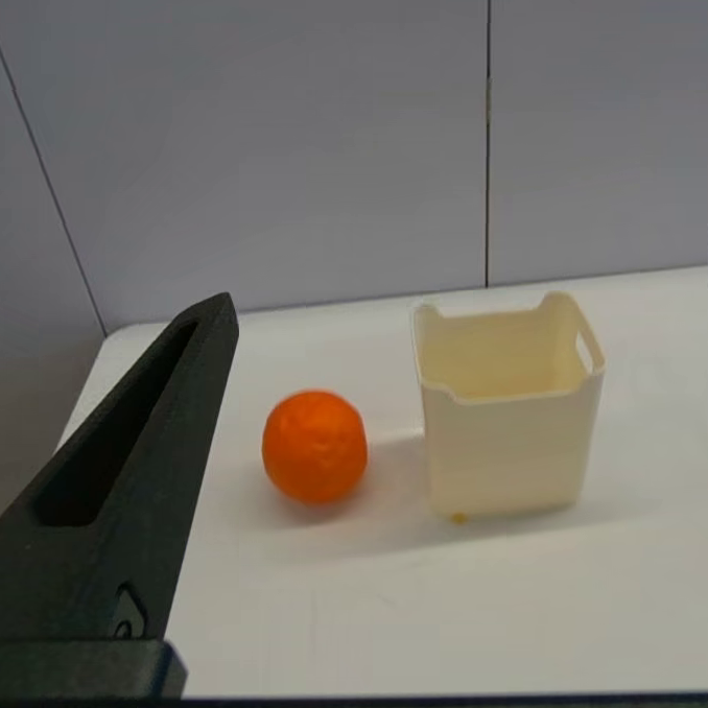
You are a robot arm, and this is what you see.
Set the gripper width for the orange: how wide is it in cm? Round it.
approx. 7 cm

